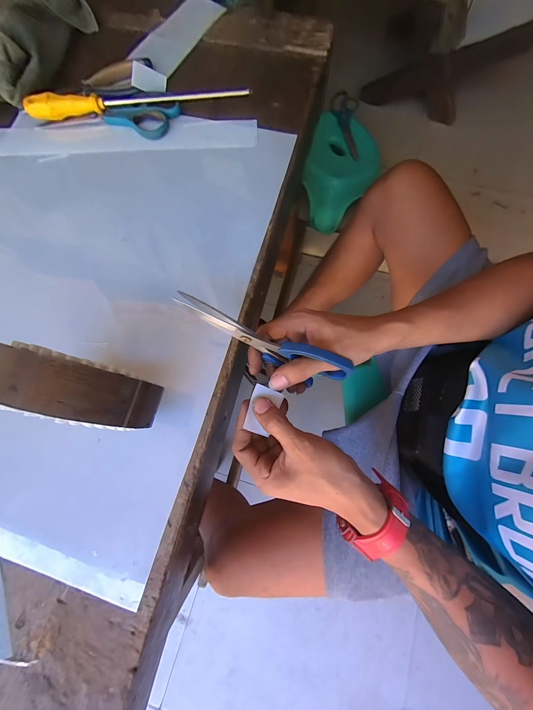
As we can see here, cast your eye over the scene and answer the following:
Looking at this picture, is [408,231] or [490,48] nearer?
[408,231]

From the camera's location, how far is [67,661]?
0.23 meters

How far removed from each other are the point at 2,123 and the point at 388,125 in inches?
44.08

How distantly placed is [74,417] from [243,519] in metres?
0.34

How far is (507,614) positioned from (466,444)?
0.464ft

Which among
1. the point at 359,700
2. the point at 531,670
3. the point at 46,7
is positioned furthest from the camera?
the point at 359,700

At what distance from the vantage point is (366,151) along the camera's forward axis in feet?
2.51

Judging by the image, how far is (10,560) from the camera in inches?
9.92

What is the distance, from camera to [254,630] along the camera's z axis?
2.551 ft

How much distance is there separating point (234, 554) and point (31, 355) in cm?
36.7

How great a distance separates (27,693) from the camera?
22.6 centimetres

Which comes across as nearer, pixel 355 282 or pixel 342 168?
pixel 355 282

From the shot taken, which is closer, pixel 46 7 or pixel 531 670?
pixel 531 670

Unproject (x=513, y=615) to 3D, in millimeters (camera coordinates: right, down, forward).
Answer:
(211, 223, 234)

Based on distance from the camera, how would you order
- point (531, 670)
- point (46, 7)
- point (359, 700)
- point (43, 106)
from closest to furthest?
point (531, 670)
point (43, 106)
point (46, 7)
point (359, 700)

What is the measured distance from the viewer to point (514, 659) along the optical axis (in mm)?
215

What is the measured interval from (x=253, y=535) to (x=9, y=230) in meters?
0.54

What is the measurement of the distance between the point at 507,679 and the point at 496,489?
13.8 centimetres

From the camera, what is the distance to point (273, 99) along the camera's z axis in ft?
1.27

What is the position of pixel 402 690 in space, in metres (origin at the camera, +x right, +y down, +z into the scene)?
(0.354, 0.874, 0.709)

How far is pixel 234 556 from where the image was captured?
1.253 ft

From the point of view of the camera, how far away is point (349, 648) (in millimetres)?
757

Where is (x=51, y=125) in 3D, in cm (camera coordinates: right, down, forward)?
(-30.6, -32.7, 38.7)
